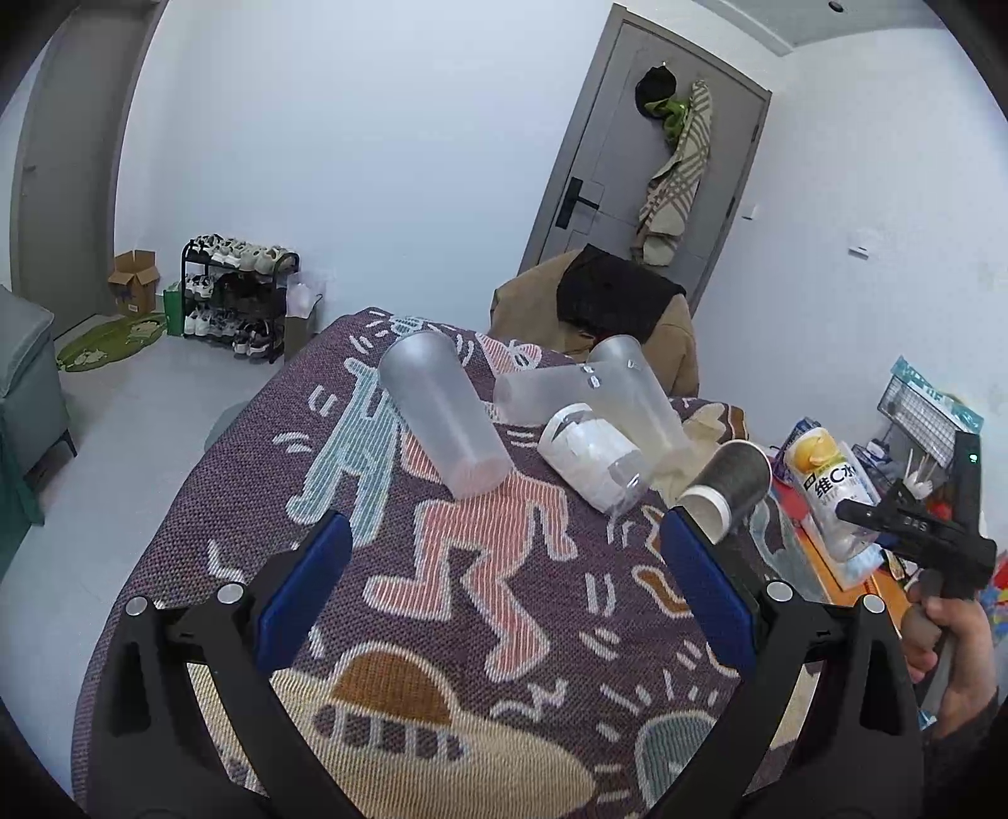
Query: Would carrying the patterned cloth at [505, 652] to the shoe rack at [264, 300] move it farther from the camera or closer to the camera?
Result: Farther.
Query: With fingers that open to 6 inches, is the frosted cup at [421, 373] too wide for the gripper to close around it? Answer yes or no.
Result: No.
Query: To get the patterned cloth at [505, 652] over to the shoe rack at [264, 300], would it have to go right or left in the image?
Result: Left.
Query: In the photo, compared with the patterned cloth at [505, 652], is the shoe rack at [264, 300] down or up?
Result: Up.
